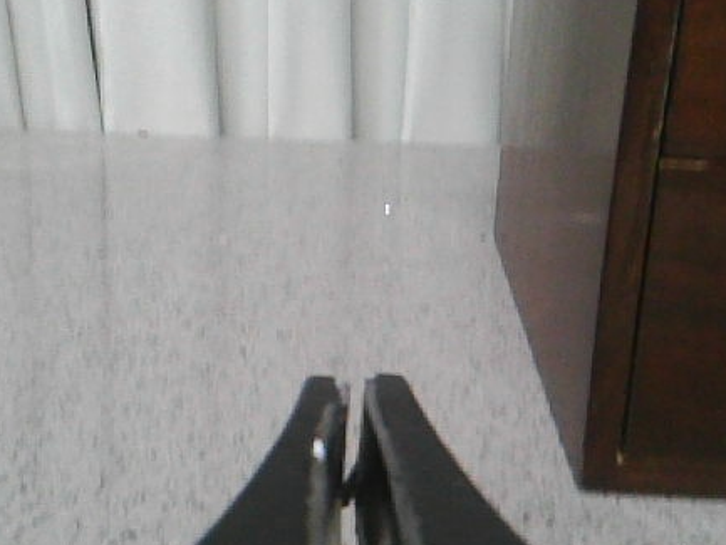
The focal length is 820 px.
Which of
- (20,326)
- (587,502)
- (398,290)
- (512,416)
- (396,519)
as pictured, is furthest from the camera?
(398,290)

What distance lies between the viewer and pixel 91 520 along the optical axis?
272 mm

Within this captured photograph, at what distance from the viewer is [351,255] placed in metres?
0.488

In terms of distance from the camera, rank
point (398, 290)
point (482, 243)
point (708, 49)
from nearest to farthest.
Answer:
point (708, 49)
point (398, 290)
point (482, 243)

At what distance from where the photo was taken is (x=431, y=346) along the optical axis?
386 mm

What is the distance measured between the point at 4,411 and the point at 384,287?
7.74 inches

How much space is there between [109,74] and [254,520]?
70.3cm

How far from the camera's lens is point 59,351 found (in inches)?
14.69

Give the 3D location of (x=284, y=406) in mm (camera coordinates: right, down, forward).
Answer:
(-32, 53, 337)

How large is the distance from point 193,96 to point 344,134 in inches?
5.45

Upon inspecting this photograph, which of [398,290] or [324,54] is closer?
[398,290]

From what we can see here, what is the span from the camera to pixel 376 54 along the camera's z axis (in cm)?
72.1

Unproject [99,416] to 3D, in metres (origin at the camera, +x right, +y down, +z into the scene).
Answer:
(-0.102, 0.055, 0.327)

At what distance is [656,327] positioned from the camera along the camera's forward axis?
0.879 feet

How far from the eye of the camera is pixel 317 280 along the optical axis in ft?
1.485

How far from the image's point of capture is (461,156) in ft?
2.306

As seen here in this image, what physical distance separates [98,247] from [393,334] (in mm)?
199

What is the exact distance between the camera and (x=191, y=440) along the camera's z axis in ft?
1.028

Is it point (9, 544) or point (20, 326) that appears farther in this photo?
point (20, 326)

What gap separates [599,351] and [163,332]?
20.7 cm

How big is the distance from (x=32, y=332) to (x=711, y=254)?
0.294 meters

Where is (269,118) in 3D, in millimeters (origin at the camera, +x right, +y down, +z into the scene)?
(-85, -139, 737)

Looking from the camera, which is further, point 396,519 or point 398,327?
point 398,327
